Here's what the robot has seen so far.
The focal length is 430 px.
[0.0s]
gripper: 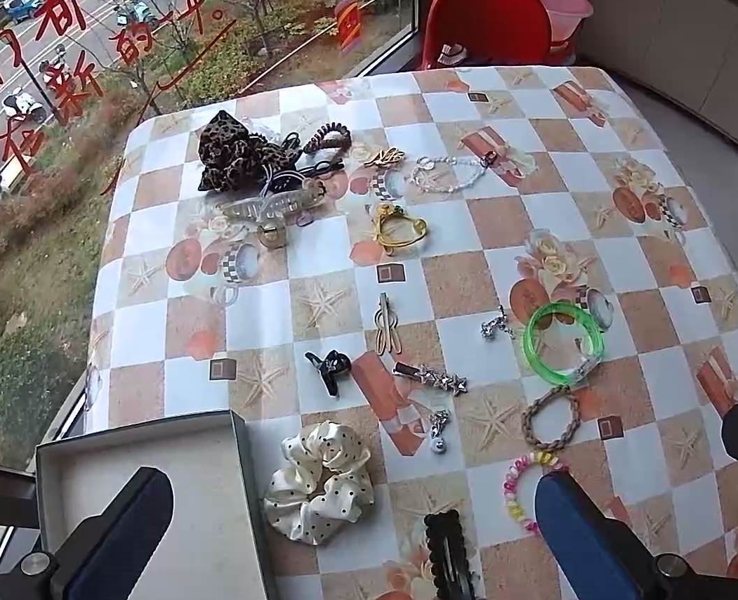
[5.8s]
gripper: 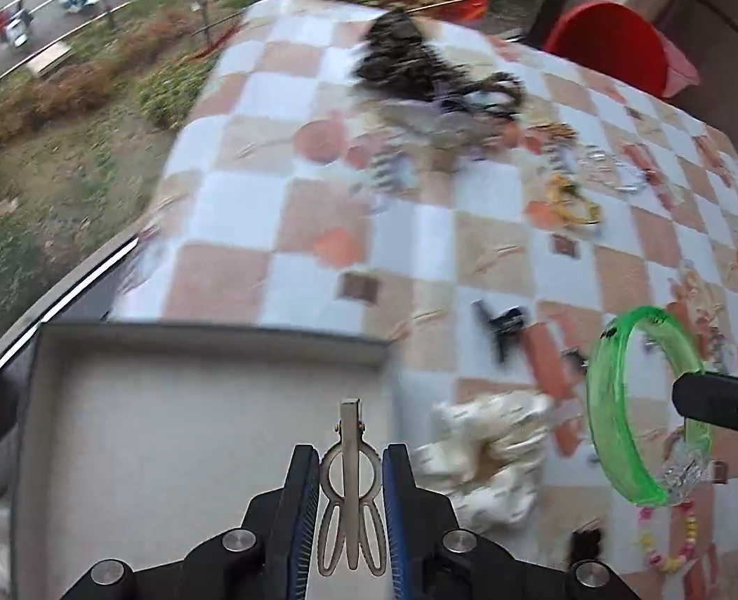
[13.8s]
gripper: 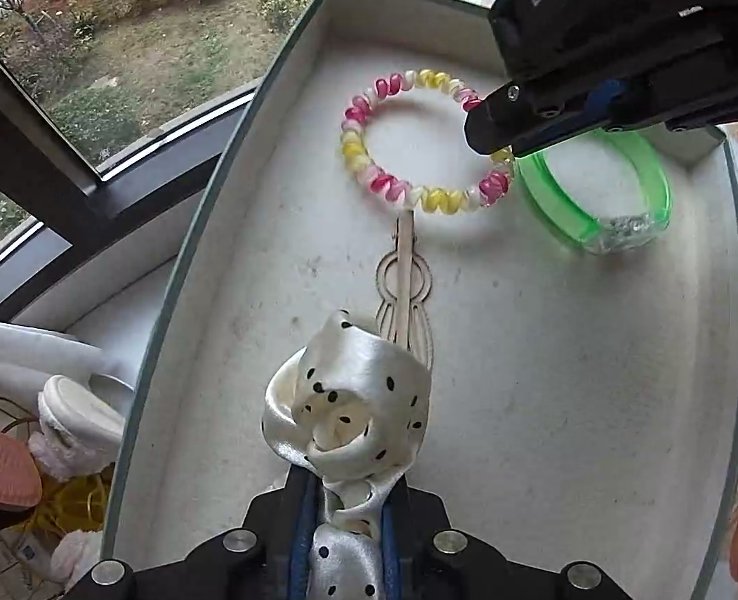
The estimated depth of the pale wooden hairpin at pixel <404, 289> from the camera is 15.3 cm.
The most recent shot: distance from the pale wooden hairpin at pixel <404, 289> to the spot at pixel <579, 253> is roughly 7.7 cm
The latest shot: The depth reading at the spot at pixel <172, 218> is 65.2 cm.
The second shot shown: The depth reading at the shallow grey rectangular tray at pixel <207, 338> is 22.9 cm.
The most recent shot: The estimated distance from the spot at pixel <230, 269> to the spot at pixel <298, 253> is 2.5 cm.
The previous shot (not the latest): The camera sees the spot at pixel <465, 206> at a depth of 33.3 cm.
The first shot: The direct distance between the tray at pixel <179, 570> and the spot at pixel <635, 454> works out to 41.0 cm.
